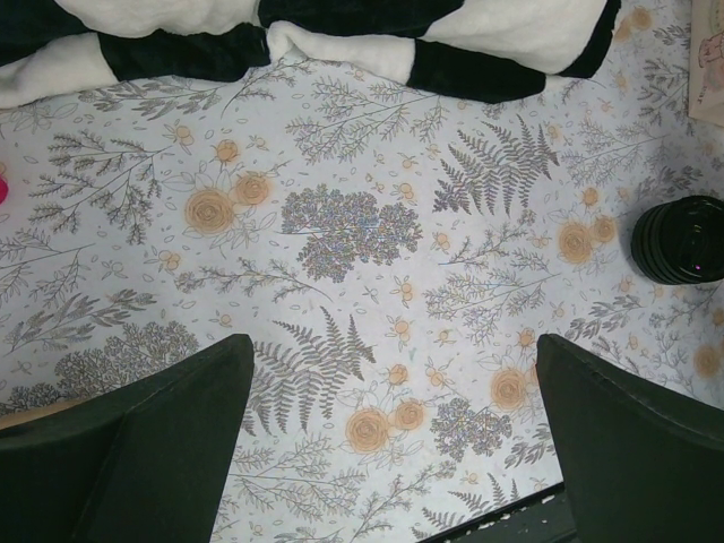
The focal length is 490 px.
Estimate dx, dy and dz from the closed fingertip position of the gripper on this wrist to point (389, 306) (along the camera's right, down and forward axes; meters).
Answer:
(0.016, 0.012, 0.308)

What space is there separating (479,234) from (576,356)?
1.240 ft

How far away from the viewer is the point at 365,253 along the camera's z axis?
1.496 ft

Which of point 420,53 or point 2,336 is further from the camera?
point 420,53

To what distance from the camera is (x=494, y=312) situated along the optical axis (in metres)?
0.479

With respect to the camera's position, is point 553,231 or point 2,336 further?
point 553,231

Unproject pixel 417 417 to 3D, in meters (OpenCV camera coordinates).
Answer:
(0.053, 0.138, 0.453)

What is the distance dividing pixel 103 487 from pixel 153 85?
1.386ft

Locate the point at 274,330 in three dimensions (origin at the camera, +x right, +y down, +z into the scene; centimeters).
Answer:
(-7.5, 5.2, 43.3)

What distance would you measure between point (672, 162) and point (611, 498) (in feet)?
1.893

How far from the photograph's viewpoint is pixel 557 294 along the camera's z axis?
0.495m

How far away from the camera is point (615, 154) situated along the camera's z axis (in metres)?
0.526

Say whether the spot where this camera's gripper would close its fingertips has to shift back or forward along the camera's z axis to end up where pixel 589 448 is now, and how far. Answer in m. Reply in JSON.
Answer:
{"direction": "back", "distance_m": 0.045}

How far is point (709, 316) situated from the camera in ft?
1.761

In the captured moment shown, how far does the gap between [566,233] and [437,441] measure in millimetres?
255

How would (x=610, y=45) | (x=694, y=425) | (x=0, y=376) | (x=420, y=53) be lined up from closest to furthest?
(x=694, y=425)
(x=0, y=376)
(x=420, y=53)
(x=610, y=45)

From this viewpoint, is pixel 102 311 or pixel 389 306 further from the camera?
pixel 389 306

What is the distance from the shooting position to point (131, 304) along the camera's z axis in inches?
16.20

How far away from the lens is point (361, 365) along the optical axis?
446 mm

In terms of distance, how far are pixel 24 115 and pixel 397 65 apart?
0.312 m

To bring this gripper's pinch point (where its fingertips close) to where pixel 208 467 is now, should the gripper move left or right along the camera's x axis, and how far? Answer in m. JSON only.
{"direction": "left", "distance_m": 0.047}

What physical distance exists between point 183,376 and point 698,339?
60.6cm

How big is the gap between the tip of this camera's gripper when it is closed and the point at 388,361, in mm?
310

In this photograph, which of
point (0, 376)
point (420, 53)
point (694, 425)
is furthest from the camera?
point (420, 53)

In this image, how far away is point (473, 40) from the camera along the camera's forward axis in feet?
1.416

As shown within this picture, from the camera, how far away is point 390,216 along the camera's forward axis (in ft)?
1.522

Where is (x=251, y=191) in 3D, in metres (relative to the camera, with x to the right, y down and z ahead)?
(-0.096, -0.070, 0.439)
